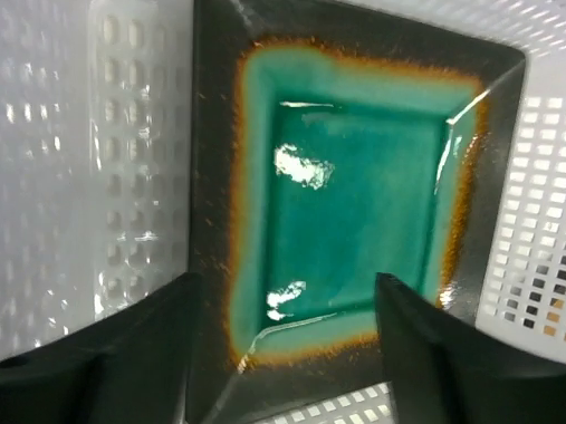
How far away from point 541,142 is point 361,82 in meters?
0.17

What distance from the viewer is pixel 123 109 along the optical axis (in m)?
0.19

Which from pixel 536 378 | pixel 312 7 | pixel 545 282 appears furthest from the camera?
pixel 545 282

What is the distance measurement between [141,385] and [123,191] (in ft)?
0.40

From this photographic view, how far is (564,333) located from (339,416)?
0.557 feet

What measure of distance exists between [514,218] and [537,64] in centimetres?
10.3

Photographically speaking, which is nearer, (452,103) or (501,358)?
(501,358)

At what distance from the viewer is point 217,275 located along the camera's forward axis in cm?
18.1

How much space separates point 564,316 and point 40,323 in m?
0.31

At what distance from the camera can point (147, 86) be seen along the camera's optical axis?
19.4 centimetres

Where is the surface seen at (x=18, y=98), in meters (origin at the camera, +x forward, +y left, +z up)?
(0.172, 0.101, 0.043)

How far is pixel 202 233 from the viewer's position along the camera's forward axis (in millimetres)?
174

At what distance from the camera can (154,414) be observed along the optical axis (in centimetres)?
10.2

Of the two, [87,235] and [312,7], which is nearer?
[312,7]

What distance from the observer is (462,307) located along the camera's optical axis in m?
0.28

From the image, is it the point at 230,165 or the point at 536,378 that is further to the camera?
the point at 230,165

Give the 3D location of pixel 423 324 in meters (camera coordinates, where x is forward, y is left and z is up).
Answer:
(0.094, -0.031, -0.025)

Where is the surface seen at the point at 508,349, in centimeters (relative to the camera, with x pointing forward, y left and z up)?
(7.9, -4.3, -2.6)

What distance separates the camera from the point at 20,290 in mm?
191

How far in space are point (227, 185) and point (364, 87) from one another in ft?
0.25

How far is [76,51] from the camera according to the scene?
177 millimetres

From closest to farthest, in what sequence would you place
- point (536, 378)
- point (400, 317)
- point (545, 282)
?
point (536, 378) → point (400, 317) → point (545, 282)

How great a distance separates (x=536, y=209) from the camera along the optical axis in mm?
291
